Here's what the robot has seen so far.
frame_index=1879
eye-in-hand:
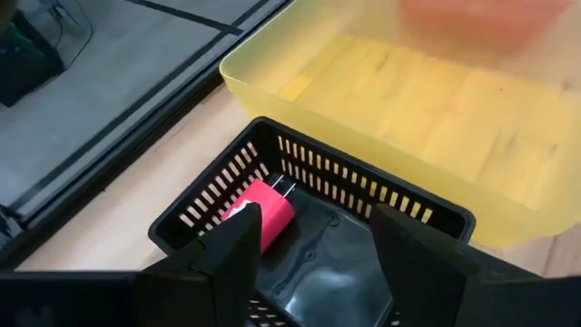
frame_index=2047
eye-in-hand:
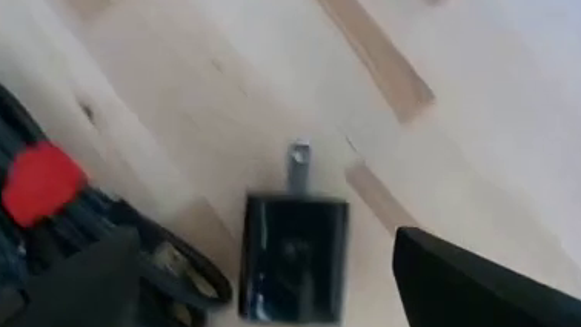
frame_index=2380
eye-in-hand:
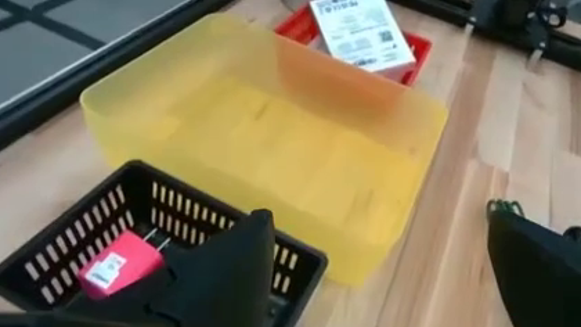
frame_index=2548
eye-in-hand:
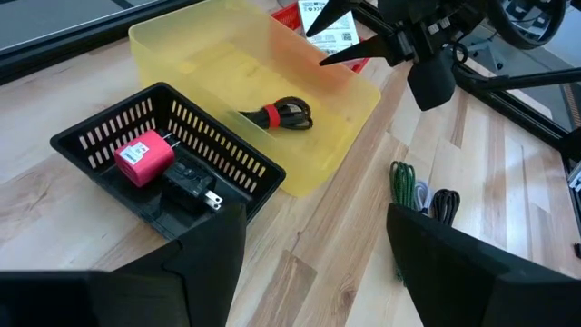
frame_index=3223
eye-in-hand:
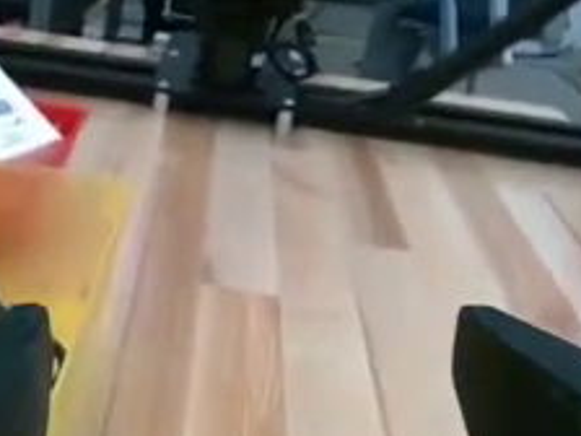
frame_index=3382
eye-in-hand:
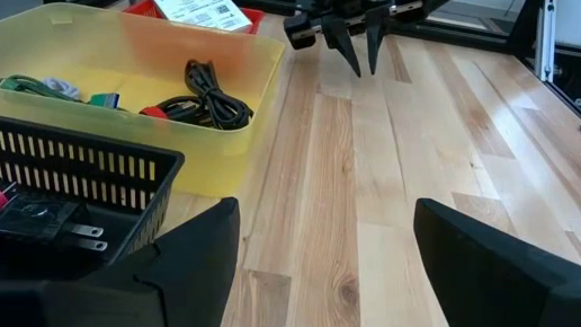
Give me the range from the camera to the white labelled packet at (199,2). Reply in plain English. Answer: Depth: 45.7 cm.
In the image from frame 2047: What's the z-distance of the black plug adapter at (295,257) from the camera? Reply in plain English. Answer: It's roughly 14.7 cm from the lens.
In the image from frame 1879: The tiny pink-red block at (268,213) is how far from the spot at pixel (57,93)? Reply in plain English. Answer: Best guess: 247.5 cm.
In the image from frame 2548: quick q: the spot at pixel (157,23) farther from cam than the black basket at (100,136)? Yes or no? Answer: Yes.
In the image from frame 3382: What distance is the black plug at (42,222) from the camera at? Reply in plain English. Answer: That's 20.4 cm.
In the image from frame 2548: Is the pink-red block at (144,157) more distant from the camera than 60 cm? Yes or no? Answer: No.
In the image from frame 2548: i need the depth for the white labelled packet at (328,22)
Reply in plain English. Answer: Estimated at 27.2 cm.
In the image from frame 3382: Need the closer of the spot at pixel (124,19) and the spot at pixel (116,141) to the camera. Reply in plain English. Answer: The spot at pixel (116,141) is in front.
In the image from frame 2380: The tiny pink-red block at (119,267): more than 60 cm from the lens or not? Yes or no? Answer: No.
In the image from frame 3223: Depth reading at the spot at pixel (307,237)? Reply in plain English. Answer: Its depth is about 54.7 cm.
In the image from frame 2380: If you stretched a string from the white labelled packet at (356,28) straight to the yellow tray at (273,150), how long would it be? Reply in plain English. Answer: Roughly 17.5 cm in a straight line.
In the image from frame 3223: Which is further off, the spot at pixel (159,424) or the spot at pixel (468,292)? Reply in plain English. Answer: The spot at pixel (468,292), I'd say.
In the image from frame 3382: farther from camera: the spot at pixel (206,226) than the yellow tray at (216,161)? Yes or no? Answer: No.
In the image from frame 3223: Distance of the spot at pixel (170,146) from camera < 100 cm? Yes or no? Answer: Yes.
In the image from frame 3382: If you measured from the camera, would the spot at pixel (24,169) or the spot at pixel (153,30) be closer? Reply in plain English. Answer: The closer one is the spot at pixel (24,169).
